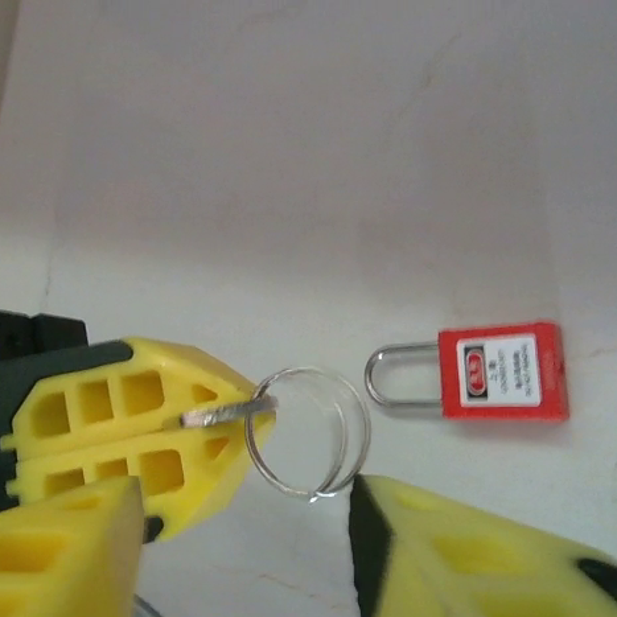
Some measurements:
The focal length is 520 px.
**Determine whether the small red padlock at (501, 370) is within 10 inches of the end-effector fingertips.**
yes

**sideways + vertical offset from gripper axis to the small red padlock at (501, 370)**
4.0 inches right and 1.6 inches down

